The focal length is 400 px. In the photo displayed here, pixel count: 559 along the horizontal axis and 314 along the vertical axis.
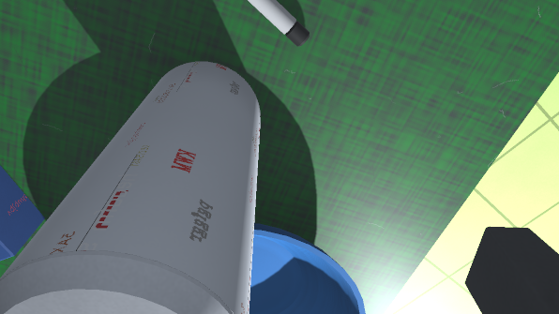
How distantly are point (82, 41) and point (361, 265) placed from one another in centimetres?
19.5

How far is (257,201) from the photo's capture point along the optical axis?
22.0cm

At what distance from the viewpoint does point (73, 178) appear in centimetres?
21.1

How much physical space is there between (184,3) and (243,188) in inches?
3.92

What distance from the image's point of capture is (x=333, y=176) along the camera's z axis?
0.213 metres

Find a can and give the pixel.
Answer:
[151,218]

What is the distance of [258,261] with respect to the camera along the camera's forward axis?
236mm

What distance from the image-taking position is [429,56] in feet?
0.602

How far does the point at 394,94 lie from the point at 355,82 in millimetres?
20

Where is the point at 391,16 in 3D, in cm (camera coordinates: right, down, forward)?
(4.9, -6.2, 17.5)

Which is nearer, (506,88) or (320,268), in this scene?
(506,88)

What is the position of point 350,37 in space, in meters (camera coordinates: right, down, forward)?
(0.032, -0.054, 0.179)

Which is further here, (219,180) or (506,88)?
(506,88)

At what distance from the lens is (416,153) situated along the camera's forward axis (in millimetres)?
208

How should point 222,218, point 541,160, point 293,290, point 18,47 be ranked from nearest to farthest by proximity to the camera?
point 222,218, point 18,47, point 541,160, point 293,290

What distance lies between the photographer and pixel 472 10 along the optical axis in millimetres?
174

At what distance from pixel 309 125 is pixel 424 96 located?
5.7cm

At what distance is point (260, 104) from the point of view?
0.633 ft
